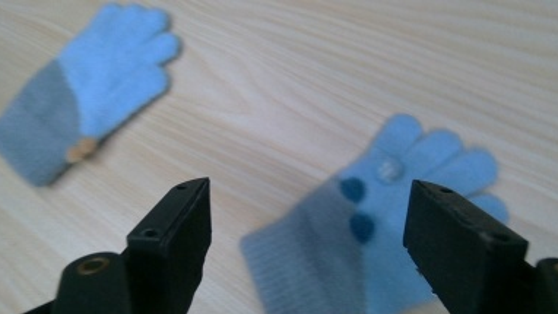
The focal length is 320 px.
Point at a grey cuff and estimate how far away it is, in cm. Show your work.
Position in the image: (32, 135)
Edge pixels: (8, 163), (73, 98)
Apparent span = sqrt((73 - 8)^2 + (163 - 98)^2) = 92 px
Real span: about 5.4 cm
Distance = focal length * real span / apparent span = 320 * 5.4 / 92 = 18.8 cm
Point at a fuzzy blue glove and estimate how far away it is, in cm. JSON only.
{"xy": [104, 78], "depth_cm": 20.0}
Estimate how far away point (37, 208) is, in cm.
19.6
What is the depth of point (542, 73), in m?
0.165
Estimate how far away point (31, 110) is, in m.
0.195
